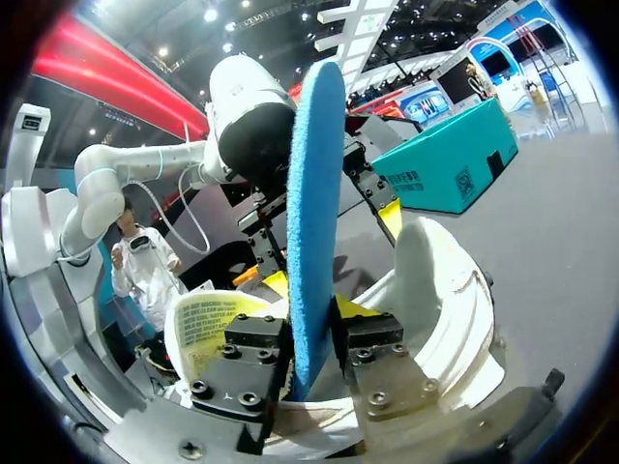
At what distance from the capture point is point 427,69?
5.89 m

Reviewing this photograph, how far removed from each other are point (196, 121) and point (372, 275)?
7.08m

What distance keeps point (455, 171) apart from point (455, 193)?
0.122 ft

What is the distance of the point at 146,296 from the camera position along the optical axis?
88.3cm

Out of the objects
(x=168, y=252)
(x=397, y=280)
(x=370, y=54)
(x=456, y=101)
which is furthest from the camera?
(x=370, y=54)

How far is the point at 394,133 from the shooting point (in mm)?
667

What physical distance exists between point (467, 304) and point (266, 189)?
179 mm

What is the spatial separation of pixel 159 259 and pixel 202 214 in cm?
154.8

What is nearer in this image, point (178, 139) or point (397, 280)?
point (397, 280)

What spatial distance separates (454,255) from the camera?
74mm

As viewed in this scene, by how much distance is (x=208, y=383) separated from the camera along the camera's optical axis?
0.150 feet

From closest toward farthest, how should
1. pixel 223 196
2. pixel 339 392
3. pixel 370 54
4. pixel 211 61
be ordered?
pixel 339 392 < pixel 223 196 < pixel 211 61 < pixel 370 54

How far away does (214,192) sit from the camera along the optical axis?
2.47 metres

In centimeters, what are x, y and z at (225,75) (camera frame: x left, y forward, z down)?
(11.8, 21.0, -20.2)

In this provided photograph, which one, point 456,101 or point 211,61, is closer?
point 211,61

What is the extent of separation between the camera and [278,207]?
188 mm

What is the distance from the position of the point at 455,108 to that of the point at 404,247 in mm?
7914

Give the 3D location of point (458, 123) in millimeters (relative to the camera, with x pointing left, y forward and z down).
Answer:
(-256, 258, -174)

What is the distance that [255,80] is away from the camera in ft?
0.63

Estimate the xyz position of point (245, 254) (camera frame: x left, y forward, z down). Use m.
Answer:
(0.871, 2.569, 0.412)

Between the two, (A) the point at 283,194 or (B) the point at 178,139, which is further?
(B) the point at 178,139

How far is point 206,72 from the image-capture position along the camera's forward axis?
4088mm

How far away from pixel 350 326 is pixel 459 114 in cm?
62.1
